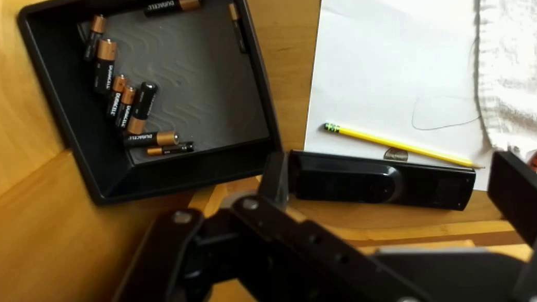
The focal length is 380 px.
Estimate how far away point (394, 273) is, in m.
0.079
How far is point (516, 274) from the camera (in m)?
0.087
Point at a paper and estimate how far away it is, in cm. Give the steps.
Location: (393, 90)
Edge pixels: (315, 48), (474, 67)
Size in the image = √((474 - 315)² + (67 - 48)²) = 160 px
Physical size ≈ 14.7 cm
Distance = focal length × physical size / size in the image = 380 × 14.7 / 160 = 34.9 cm
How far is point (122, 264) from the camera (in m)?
0.362
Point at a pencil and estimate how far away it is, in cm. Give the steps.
Location: (331, 127)
Edge pixels: (323, 125), (483, 167)
Size in the image = √((483 - 323)² + (167 - 125)²) = 165 px
Physical size ≈ 17.1 cm
Distance = focal length × physical size / size in the image = 380 × 17.1 / 165 = 39.4 cm
